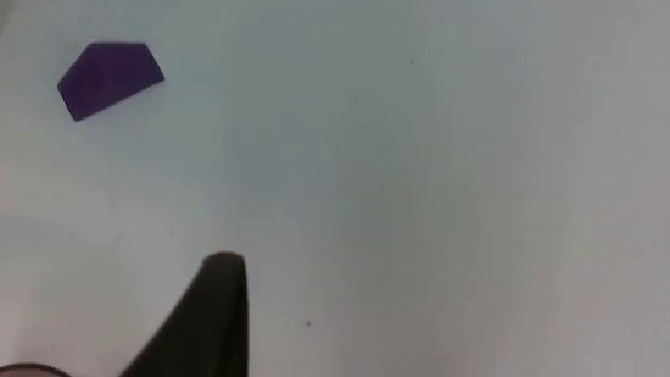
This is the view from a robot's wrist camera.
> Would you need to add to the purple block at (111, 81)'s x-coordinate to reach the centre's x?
yes
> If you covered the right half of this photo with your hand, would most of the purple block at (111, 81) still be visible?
yes
